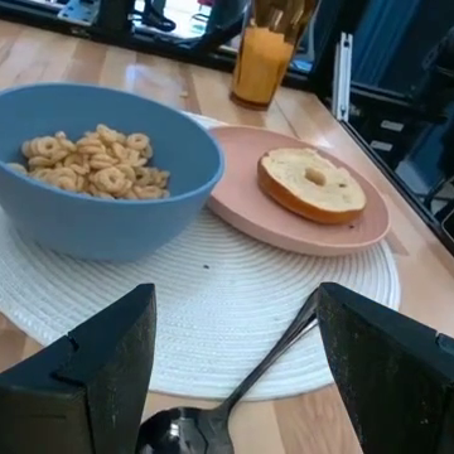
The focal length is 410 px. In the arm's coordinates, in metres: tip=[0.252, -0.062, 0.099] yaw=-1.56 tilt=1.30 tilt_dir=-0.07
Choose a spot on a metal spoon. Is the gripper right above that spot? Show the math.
Metal spoon: at (184, 429)
Going straight down, the gripper lands: below the image
Error right in the image ≈ 0.009 m
Error up in the image ≈ 0.017 m
Image right, in the arm's axes = (cos(yaw), sin(yaw)) = (cos(-1.56), sin(-1.56)) = (0.011, -1.000)
Image up, in the arm's axes = (-sin(yaw), cos(yaw)) = (1.000, 0.011)
Move = error right * image right + error up * image up = 0.009 * (0.011, -1.000) + 0.017 * (1.000, 0.011) = (0.017, -0.009) m
Target = tip + move = (0.252, -0.062) + (0.017, -0.009) = (0.269, -0.071) m
Distance to move = sqrt(0.017^2 + (-0.009)^2) = 0.019 m
Lined up (within 0.02 m)? 0.019 < 0.02, so yes
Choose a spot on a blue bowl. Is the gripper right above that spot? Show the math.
Blue bowl: at (97, 228)
Going straight down, the gripper lands: below the image
Error right in the image ≈ -0.050 m
Error up in the image ≈ 0.099 m
Image right, in the arm's axes = (cos(yaw), sin(yaw)) = (cos(-1.56), sin(-1.56)) = (0.011, -1.000)
Image up, in the arm's axes = (-sin(yaw), cos(yaw)) = (1.000, 0.011)
Move = error right * image right + error up * image up = -0.050 * (0.011, -1.000) + 0.099 * (1.000, 0.011) = (0.098, 0.051) m
Target = tip + move = (0.252, -0.062) + (0.098, 0.051) = (0.350, -0.011) m
Distance to move = sqrt(0.098^2 + 0.051^2) = 0.110 m
Lined up (within 0.02 m)? 0.110 >= 0.02, so no
